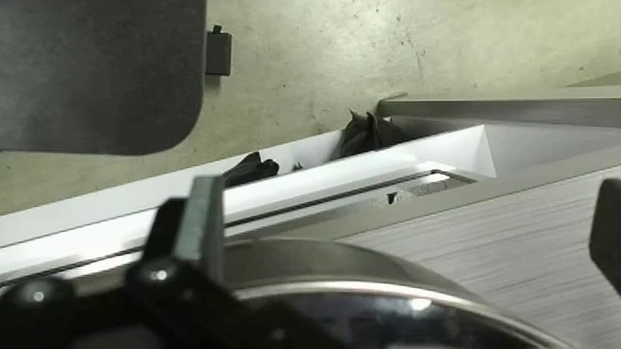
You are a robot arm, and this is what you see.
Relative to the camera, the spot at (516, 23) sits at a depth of 4.6 feet.
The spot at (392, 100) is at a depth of 4.2 feet.
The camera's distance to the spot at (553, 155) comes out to 2.1 feet.
